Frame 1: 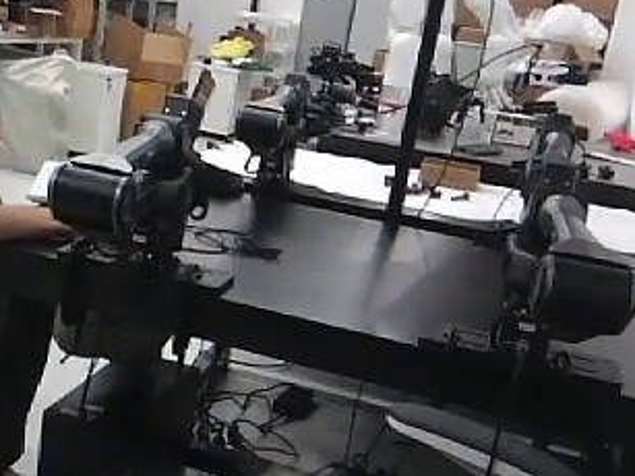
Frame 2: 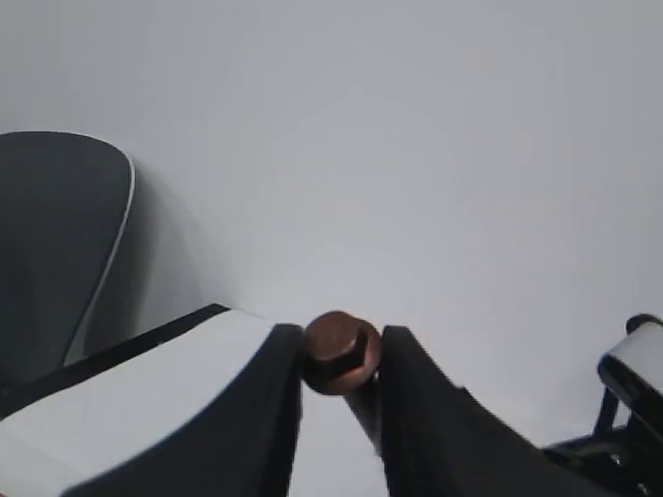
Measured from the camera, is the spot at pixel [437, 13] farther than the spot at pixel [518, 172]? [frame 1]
No.
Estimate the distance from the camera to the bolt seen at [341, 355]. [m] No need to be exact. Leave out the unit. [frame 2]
0.1
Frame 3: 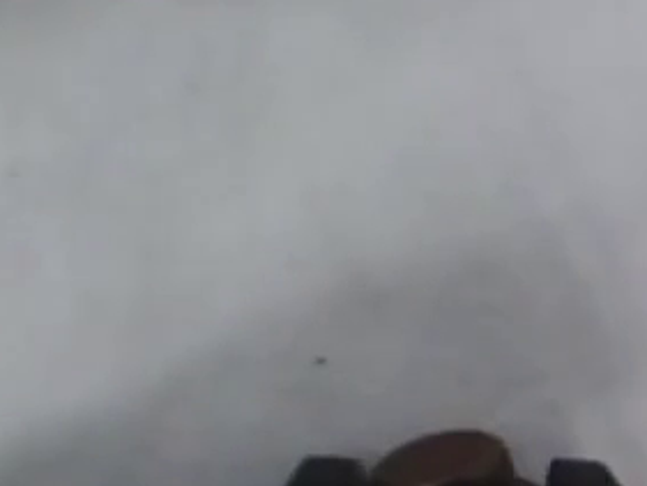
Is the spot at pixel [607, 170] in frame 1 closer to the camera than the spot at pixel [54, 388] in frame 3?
No.
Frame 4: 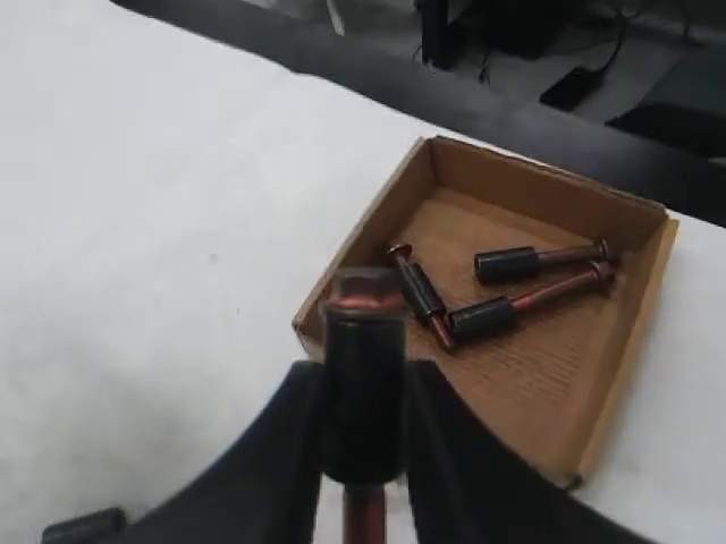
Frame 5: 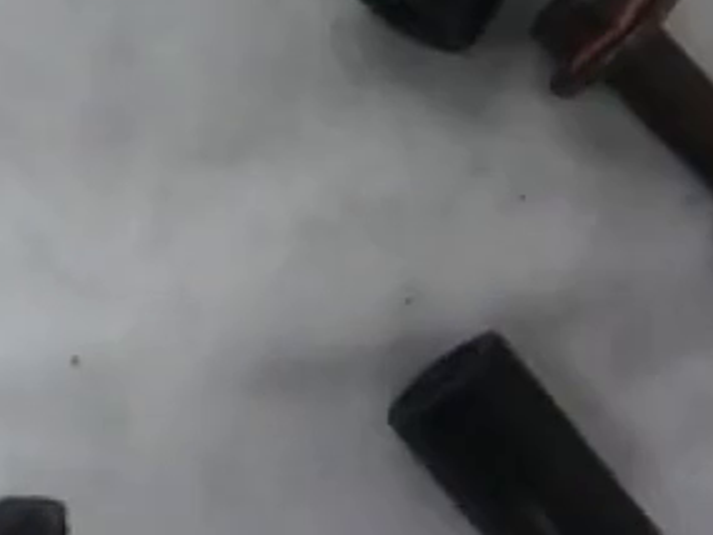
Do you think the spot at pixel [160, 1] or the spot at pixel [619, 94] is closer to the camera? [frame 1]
spot at pixel [619, 94]
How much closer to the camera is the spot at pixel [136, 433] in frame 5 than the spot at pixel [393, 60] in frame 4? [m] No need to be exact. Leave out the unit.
0.3
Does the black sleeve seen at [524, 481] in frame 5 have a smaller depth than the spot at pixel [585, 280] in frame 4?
Yes.
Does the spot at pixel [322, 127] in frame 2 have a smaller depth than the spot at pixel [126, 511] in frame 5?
No.
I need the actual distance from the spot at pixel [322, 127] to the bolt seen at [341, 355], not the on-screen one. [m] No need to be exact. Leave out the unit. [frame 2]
0.6
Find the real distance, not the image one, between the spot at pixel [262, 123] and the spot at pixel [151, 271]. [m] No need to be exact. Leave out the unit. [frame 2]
0.4
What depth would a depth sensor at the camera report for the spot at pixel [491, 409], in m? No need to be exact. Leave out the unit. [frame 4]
0.3
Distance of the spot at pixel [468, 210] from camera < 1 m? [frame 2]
Yes.
